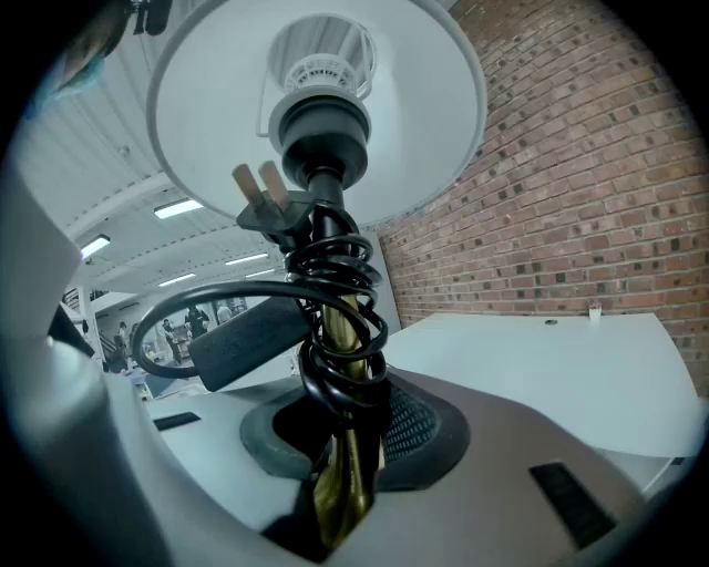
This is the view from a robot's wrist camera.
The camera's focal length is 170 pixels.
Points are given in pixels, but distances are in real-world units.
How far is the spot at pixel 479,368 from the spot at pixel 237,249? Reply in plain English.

I'd say 512.9 cm.

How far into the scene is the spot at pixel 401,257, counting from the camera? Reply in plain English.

About 134.9 cm.

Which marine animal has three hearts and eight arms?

The octopus

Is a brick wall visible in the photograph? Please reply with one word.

Yes

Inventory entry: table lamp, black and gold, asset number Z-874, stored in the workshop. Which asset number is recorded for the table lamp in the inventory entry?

Z-874

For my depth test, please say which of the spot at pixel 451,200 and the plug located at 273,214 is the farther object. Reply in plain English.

The more distant is the spot at pixel 451,200.

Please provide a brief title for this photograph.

Lamp with a Coiled Cord

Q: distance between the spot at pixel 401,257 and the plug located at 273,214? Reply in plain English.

roughly 135.2 cm

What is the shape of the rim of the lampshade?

The rim of the lampshade is round.

